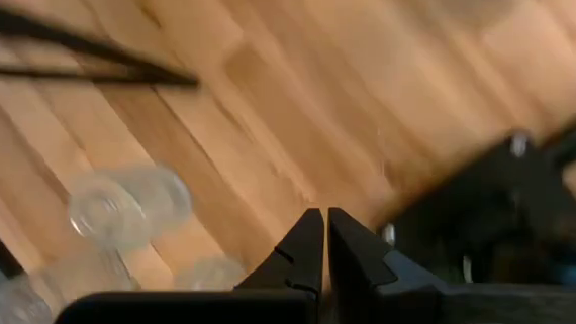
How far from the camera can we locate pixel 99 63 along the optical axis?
287 mm

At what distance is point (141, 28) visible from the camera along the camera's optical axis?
0.908ft

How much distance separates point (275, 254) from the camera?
0.236 feet

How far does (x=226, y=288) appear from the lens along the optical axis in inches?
11.31

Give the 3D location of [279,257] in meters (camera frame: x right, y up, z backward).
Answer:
(-0.002, -0.020, -0.070)

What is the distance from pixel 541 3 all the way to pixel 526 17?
1.2 centimetres

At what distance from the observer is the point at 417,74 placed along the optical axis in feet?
0.802

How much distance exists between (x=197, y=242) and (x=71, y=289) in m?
0.099

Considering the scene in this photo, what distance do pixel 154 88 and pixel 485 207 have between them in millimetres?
272

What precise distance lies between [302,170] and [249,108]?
0.218 ft

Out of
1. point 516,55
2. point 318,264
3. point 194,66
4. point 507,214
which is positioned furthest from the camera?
point 194,66

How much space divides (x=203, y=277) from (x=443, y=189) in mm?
213

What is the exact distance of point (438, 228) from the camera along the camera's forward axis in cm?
23.1

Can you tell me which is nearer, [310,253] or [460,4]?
[310,253]

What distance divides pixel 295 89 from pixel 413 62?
91mm

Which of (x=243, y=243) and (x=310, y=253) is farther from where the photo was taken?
(x=243, y=243)

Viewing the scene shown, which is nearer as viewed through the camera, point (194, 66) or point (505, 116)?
point (505, 116)

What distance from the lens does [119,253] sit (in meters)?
0.304

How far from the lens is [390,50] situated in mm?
246

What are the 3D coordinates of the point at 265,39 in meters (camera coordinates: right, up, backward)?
(-0.018, 0.097, -0.261)

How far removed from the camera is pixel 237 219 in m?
0.281

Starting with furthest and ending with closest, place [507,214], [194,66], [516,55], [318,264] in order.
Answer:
1. [194,66]
2. [516,55]
3. [507,214]
4. [318,264]

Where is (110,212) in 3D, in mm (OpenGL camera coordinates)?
(-118, -34, -218)
